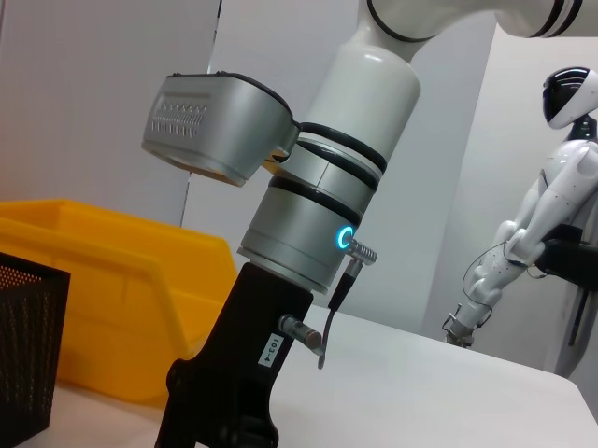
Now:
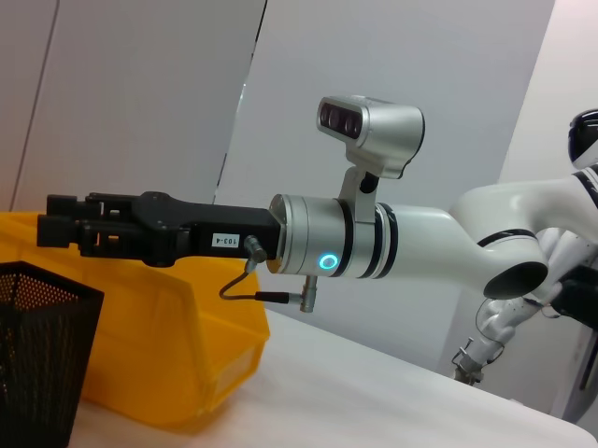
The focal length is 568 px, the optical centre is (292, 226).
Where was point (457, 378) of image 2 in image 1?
[448, 342]
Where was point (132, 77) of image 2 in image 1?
[90, 61]
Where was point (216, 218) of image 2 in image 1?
moved
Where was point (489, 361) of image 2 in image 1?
[478, 325]
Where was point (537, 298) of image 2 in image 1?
[521, 259]
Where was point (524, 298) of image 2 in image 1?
[508, 260]
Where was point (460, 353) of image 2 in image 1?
[449, 319]
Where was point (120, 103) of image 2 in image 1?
[80, 88]
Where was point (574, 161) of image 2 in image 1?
[549, 121]
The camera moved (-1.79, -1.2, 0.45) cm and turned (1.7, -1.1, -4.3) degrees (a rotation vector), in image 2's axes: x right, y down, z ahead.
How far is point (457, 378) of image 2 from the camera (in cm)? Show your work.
Same point in image 1: (448, 342)
Lens distortion: small
Corrected for the turn = (448, 342) rotated by (-1.7, 1.1, 4.3) degrees = (451, 372)
Parallax in x = 451 - 457 = -6 px, too small to triangulate
Estimated depth: about 206.1 cm
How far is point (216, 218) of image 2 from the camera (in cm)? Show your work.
Same point in image 1: it moved, so can't triangulate
Estimated depth: about 41.8 cm
